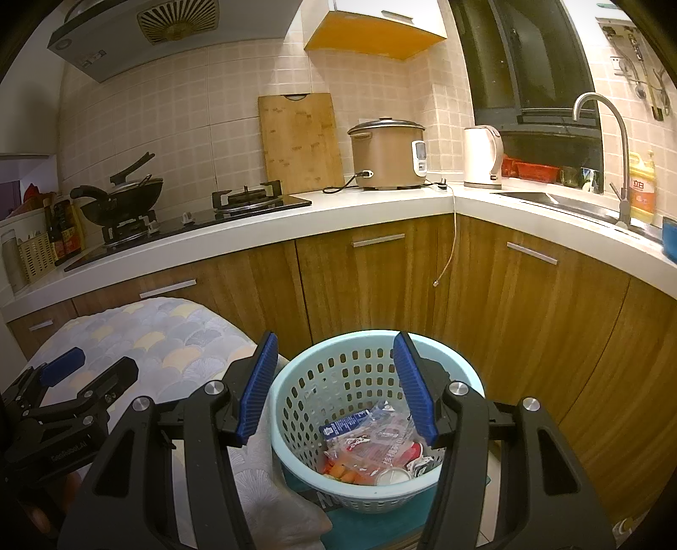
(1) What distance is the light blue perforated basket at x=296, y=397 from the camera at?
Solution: Around 0.343 metres
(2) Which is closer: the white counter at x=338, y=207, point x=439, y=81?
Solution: The white counter at x=338, y=207
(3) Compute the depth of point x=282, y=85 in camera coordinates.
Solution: Around 0.869 metres
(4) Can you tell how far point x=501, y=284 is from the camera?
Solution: Around 0.568 metres
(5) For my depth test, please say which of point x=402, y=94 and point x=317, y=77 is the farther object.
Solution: Point x=402, y=94
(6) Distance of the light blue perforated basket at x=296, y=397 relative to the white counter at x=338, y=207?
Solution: Around 0.385 metres
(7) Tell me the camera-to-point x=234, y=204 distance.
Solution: Around 0.720 metres
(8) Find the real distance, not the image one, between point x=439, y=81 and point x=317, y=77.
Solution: Around 0.567 metres
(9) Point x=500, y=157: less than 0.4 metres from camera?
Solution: No
